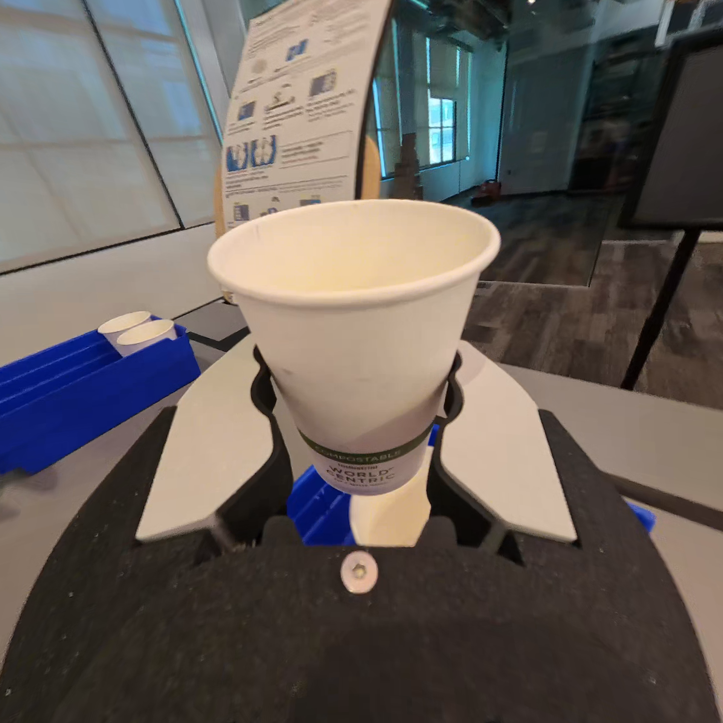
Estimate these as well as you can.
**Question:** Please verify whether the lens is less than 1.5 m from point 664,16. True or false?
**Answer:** False.

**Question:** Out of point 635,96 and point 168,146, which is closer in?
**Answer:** Point 168,146.

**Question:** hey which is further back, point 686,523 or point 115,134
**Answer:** Point 115,134.

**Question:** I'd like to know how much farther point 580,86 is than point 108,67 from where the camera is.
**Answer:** 2.10 m.

